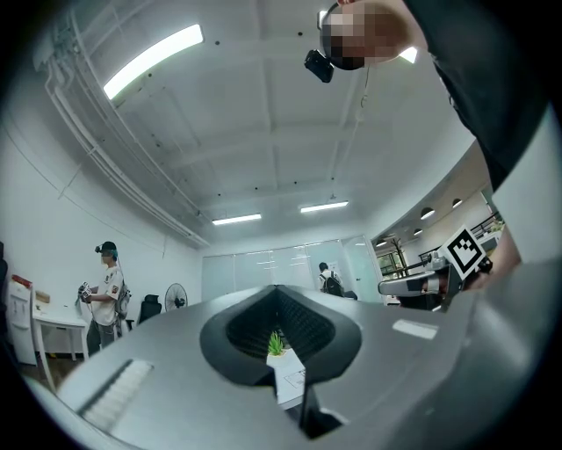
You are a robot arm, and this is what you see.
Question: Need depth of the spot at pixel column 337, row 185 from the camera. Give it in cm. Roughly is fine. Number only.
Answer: 373

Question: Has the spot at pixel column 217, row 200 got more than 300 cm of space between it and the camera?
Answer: Yes

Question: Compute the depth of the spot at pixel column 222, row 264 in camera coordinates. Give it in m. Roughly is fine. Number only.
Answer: 3.88

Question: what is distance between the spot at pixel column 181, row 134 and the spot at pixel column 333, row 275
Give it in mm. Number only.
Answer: 3901

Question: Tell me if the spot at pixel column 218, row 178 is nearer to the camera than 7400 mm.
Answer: Yes

